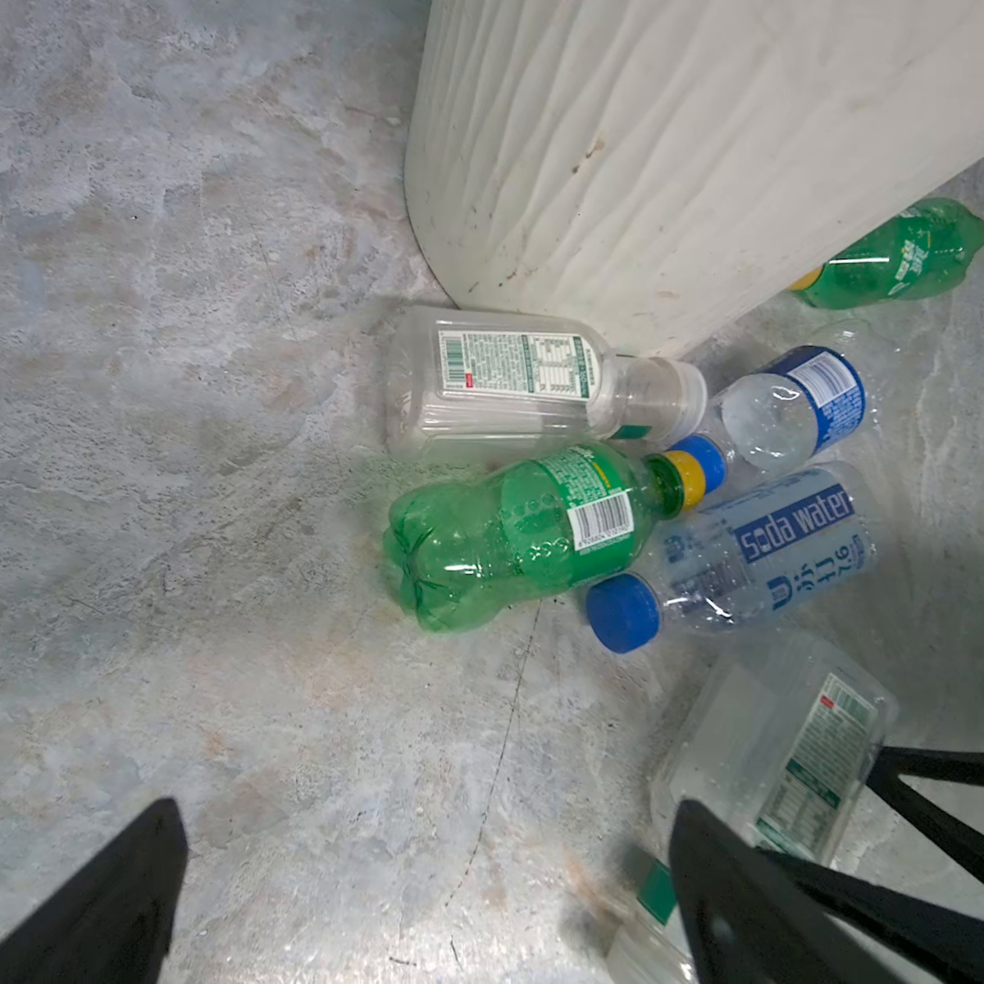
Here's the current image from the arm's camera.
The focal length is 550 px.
If the white-capped bottle @ (506,387) and the green bottle @ (910,261) got mixed up and traded places, where would the white-capped bottle @ (506,387) sit relative to the green bottle @ (910,261) afterward, right or left?

Right

In the camera image, the white-capped bottle @ (506,387) is absent from which side of the green bottle @ (910,261): left or right?

Right

